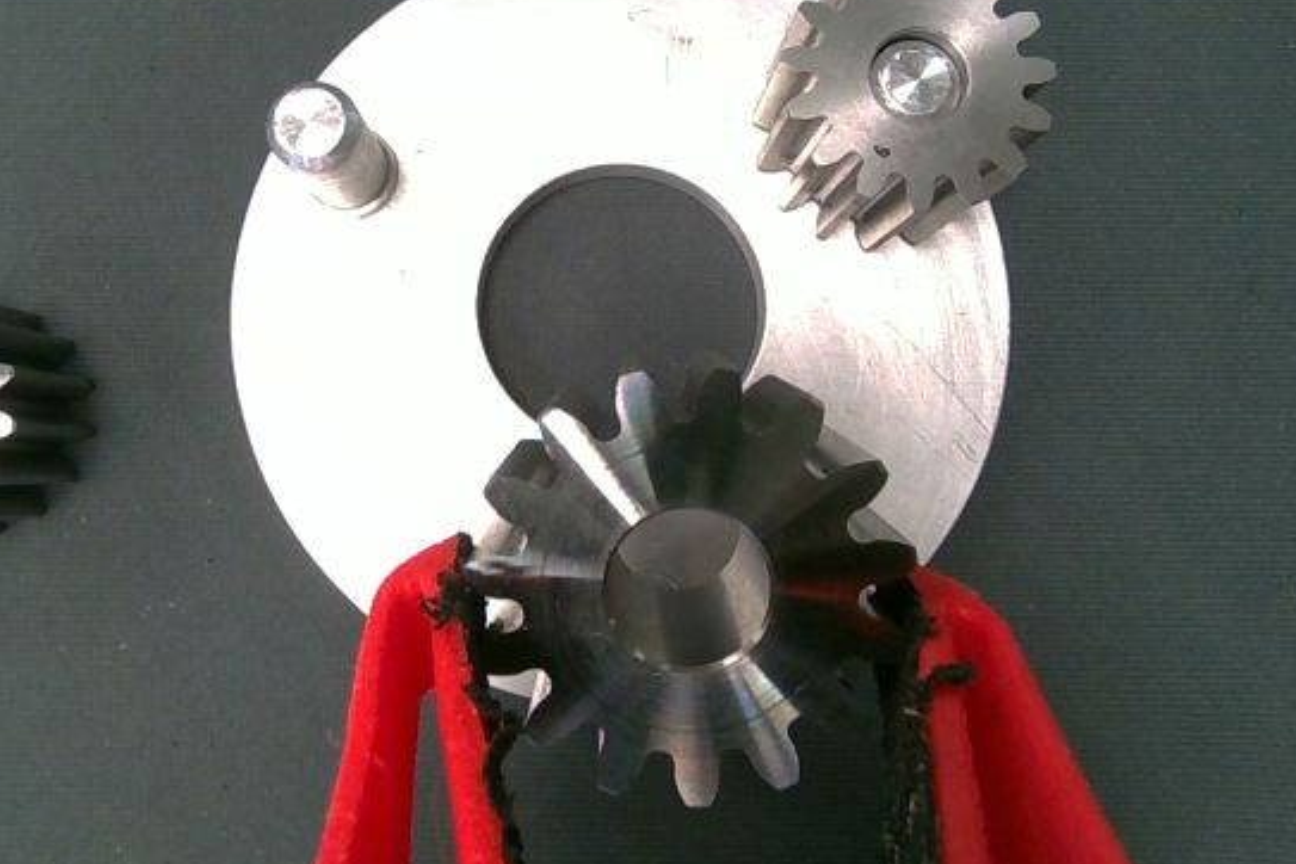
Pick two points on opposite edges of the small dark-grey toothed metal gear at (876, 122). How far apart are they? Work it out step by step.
Actual span ≈ 4.4 cm
Edges: (793, 206), (997, 2)
Apparent span = √((997 − 793)² + (206 − 2)²) = 288 px
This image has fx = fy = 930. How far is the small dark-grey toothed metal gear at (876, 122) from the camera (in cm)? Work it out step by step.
Depth = focal length × actual span ÷ apparent span = 930 × 4.4 ÷ 288 = 14.2 cm
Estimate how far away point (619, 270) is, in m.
0.171
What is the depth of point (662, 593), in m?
0.084
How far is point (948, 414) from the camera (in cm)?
16.3
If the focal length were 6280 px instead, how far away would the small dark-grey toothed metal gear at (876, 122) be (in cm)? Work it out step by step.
Depth = focal length × actual span ÷ apparent span = 6280 × 4.4 ÷ 288 = 95.9 cm
